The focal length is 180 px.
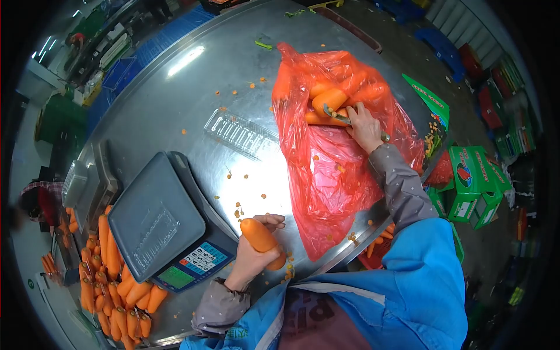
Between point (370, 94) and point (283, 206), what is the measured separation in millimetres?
393

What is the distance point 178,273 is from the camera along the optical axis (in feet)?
1.322

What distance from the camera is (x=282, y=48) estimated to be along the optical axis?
44.8 centimetres

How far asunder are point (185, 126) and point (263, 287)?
0.568 meters

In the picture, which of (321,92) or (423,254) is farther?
(321,92)

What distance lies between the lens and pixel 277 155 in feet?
1.625

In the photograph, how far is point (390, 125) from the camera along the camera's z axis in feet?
1.310

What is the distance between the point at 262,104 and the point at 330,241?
0.448 metres

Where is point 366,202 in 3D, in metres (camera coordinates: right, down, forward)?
(0.247, 0.062, 0.433)

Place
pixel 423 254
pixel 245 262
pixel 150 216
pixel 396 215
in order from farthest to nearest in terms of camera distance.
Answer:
pixel 150 216, pixel 396 215, pixel 245 262, pixel 423 254

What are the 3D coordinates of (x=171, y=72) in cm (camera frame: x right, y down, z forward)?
(-43.1, -44.8, 56.0)

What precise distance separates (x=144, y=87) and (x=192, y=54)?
267 millimetres

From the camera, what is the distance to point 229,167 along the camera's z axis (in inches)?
19.84

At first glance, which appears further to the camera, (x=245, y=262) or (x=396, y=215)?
(x=396, y=215)

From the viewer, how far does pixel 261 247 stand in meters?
0.265

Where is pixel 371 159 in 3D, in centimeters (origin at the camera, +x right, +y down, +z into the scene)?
(21.3, -4.2, 35.1)

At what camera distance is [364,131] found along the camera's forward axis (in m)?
0.387

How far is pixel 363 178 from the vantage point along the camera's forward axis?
0.444 meters

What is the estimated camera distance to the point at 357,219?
0.449m

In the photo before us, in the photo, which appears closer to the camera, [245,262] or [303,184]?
[245,262]

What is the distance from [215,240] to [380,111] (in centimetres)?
54.6

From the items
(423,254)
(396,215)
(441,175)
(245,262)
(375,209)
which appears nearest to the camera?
(423,254)

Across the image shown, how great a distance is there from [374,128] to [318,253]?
355mm
